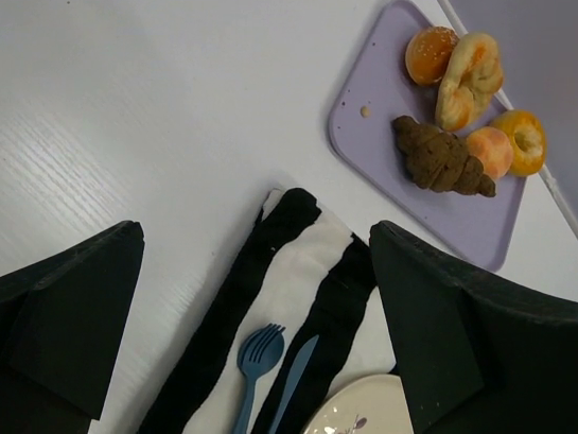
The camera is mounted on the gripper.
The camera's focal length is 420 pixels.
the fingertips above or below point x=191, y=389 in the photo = Above
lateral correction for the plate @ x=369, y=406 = Right
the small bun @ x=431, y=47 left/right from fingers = Right 179 millimeters
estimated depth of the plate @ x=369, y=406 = 390 millimeters
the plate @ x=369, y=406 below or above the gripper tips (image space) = Below
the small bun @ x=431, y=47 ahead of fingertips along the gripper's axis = 316 millimeters
